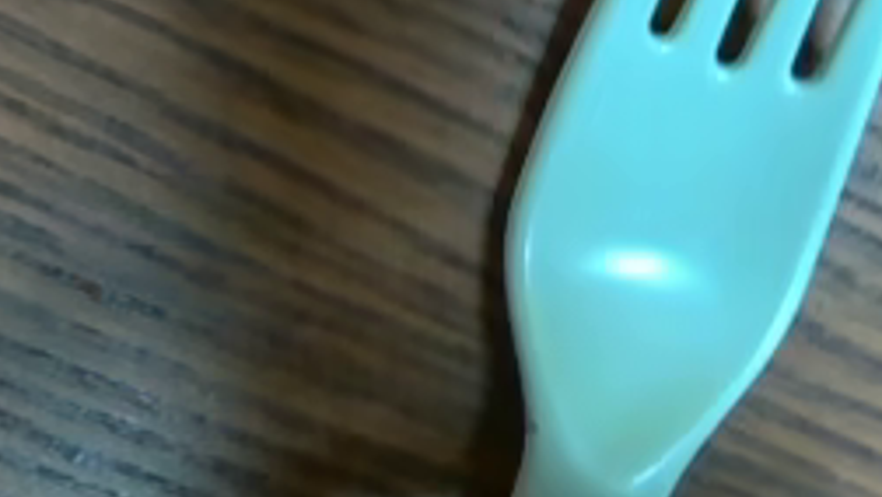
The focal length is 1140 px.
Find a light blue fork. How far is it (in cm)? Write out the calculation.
Location: (691, 148)
Edge pixels: (508, 231), (781, 332)
Size in the image = √((781 − 508)² + (332 − 231)²) = 291 px
Real size ≈ 2.5 cm
Distance from the camera = focal length × real size / size in the image = 1140 × 2.5 / 291 = 9.8 cm
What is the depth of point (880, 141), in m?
0.10
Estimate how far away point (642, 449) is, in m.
0.10
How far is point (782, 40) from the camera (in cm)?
9.3
